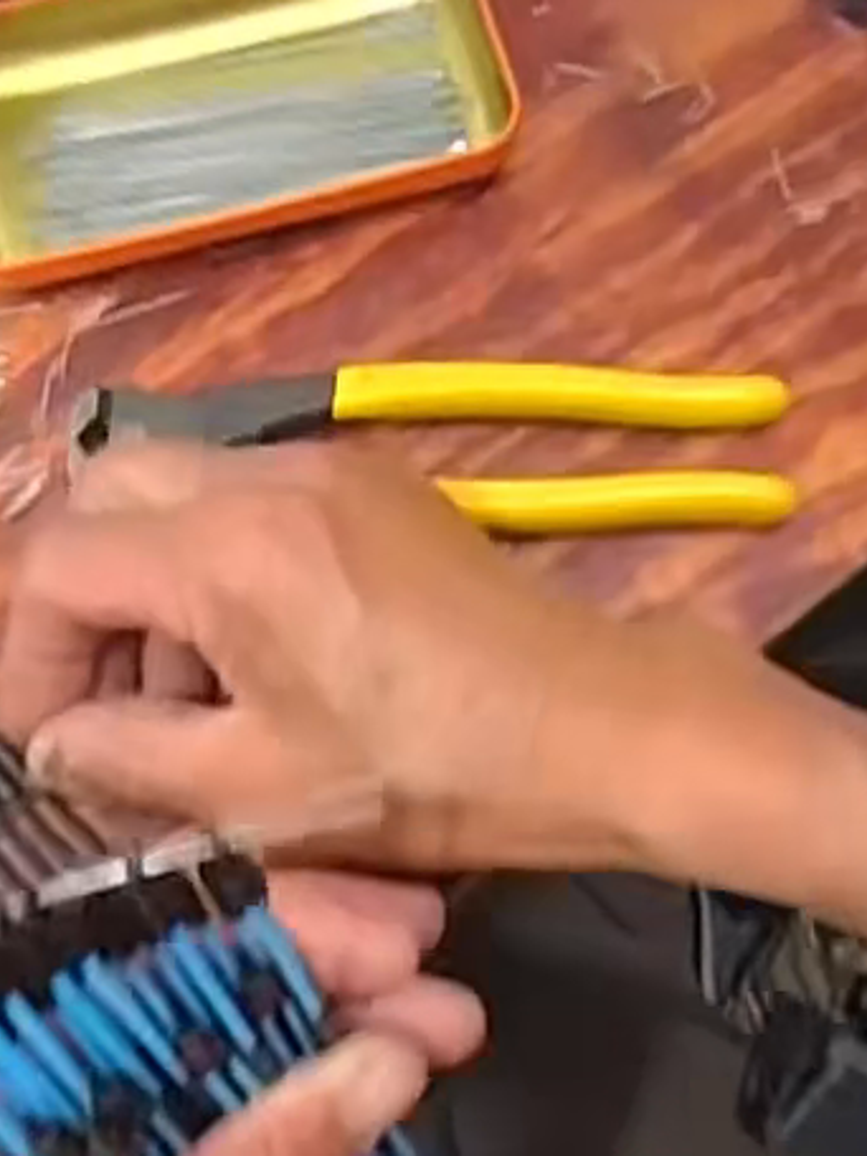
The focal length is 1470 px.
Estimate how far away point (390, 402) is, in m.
0.339
